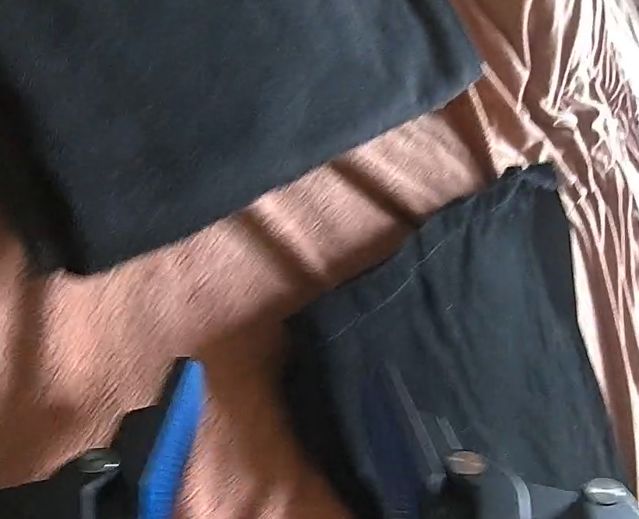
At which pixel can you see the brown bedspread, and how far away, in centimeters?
[54, 351], 10.7 centimeters

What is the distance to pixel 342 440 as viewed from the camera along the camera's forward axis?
15.0cm

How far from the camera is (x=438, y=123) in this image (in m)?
0.285

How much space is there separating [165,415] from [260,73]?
0.360ft

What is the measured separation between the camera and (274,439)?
145 mm

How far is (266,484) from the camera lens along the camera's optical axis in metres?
0.137

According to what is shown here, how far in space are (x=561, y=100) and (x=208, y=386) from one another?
484mm

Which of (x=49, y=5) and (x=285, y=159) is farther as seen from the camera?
(x=285, y=159)

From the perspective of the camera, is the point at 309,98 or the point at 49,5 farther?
the point at 309,98

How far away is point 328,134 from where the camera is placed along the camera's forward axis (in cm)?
16.8

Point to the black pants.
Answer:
[473,313]

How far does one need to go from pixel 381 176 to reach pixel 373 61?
54mm

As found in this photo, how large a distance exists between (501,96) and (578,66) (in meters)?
0.223

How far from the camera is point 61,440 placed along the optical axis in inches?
4.02

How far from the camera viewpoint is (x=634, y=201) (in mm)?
552

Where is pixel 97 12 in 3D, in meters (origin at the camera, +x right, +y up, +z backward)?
(-0.058, 0.066, -0.105)

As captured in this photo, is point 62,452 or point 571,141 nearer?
point 62,452

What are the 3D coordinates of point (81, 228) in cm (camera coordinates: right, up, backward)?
(-4.7, 0.6, -8.7)

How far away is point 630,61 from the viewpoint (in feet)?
2.592
